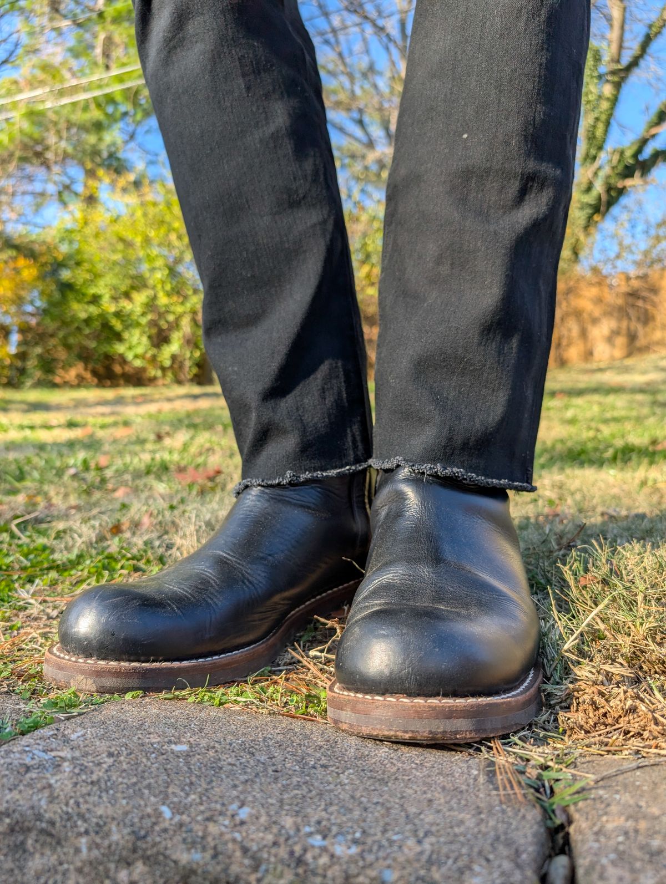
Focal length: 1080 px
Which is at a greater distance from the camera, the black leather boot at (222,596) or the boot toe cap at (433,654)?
The black leather boot
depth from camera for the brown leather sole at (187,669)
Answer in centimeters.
62 centimeters
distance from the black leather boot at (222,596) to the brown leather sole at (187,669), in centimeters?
5 centimeters
